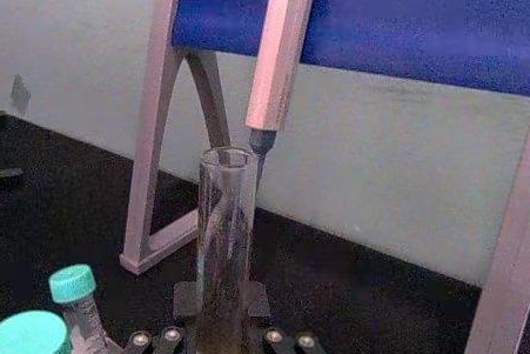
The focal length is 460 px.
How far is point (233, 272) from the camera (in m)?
0.13
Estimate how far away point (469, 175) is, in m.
0.38
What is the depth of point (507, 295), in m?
0.24
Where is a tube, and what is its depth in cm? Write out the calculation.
Pixel: (226, 346)
Edge pixels: (198, 267), (248, 269)
Size in the image = √((248 − 198)² + (269 − 267)²) = 50 px
Real size ≈ 1.5 cm
Distance = focal length × real size ÷ size in the image = 460 × 1.5 ÷ 50 = 13.8 cm
